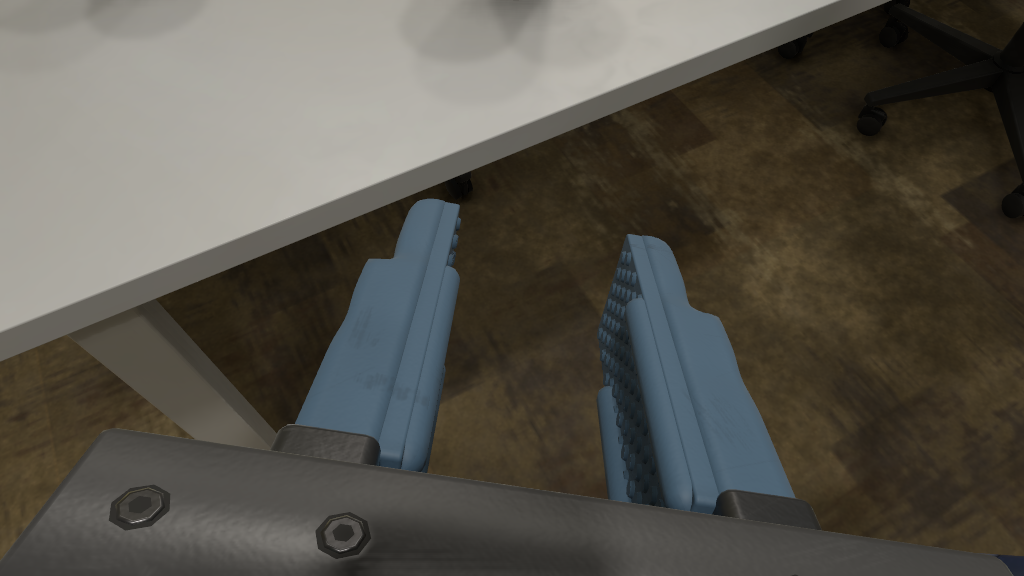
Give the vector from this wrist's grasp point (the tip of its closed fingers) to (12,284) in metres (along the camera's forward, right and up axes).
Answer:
(0.234, -0.299, -0.002)

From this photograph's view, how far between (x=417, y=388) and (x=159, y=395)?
0.592m

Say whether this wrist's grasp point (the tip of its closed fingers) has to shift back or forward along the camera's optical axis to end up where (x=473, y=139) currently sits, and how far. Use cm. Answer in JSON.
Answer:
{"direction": "forward", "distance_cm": 29.3}

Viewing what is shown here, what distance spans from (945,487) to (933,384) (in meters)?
0.184

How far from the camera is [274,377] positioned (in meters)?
1.173

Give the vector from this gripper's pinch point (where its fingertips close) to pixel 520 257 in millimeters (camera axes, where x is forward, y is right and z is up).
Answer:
(1153, 12, 56)

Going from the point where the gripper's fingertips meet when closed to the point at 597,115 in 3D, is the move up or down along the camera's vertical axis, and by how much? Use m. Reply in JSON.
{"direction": "up", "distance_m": 0.123}

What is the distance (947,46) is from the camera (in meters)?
1.493

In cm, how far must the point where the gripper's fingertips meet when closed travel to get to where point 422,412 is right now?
7.0

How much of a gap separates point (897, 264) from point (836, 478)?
0.476 metres

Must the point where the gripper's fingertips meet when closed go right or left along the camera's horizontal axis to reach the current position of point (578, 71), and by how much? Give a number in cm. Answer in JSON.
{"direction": "right", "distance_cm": 4.4}

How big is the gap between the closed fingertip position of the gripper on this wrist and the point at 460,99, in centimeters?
34.3

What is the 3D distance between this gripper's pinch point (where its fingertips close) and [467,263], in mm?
1151

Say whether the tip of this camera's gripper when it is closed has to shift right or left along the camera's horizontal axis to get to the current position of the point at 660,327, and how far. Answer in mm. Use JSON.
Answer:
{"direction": "right", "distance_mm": 21}

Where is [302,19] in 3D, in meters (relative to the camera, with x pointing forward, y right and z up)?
(0.517, -0.164, 0.211)

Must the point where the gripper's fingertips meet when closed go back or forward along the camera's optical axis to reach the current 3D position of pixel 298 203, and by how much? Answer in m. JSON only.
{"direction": "forward", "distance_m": 0.265}

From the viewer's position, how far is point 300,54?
1.624 ft

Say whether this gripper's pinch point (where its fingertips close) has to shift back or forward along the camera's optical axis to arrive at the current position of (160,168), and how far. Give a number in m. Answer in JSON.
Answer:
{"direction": "forward", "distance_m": 0.282}

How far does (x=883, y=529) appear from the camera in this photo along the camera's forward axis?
3.369 ft

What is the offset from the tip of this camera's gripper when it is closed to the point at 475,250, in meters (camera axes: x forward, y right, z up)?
(1.163, -0.078, 0.071)
